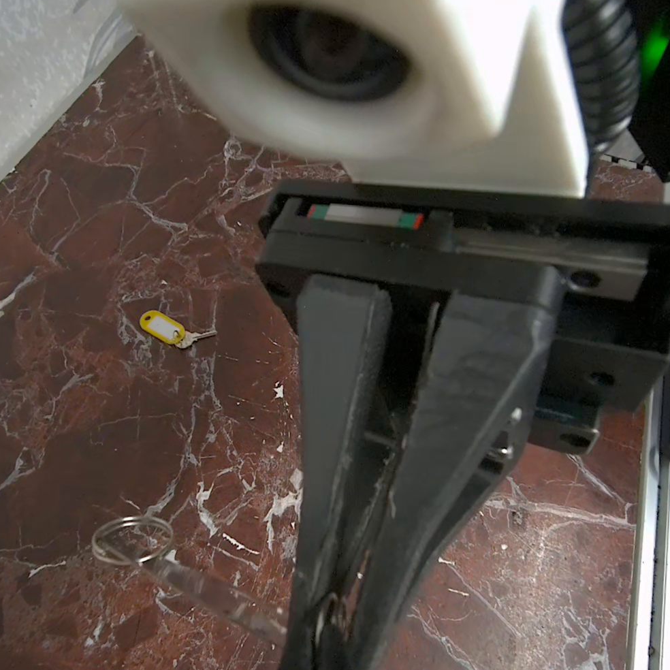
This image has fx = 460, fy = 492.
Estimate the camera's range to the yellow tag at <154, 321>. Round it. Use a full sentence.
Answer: Measured from the camera, the yellow tag at <154, 321> is 0.44 meters away.
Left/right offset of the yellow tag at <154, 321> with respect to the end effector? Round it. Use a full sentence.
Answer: The sideways correction needed to align the end effector with the yellow tag at <154, 321> is 0.15 meters to the left.
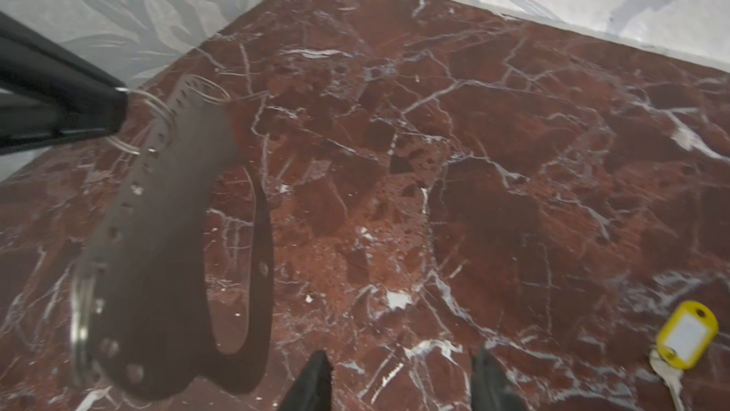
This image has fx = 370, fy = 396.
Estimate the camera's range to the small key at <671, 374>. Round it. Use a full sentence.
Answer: Measured from the camera, the small key at <671, 374> is 0.24 meters away.
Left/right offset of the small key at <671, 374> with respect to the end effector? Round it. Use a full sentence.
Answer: The sideways correction needed to align the end effector with the small key at <671, 374> is 0.18 meters to the right.
